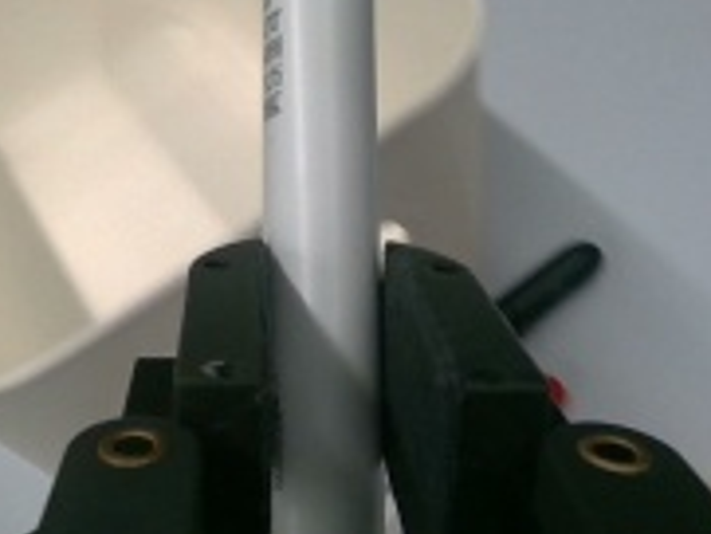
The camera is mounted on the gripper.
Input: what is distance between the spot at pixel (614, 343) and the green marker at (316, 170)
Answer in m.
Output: Approx. 0.245 m.
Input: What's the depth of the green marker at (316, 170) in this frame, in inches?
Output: Approx. 3.8 in.
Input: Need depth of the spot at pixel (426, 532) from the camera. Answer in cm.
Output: Approx. 8.0 cm.
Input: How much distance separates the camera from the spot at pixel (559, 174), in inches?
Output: Approx. 14.1 in.
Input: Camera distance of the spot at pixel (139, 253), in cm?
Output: Approx. 36.4 cm.
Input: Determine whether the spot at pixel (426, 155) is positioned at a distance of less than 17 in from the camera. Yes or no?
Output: Yes.
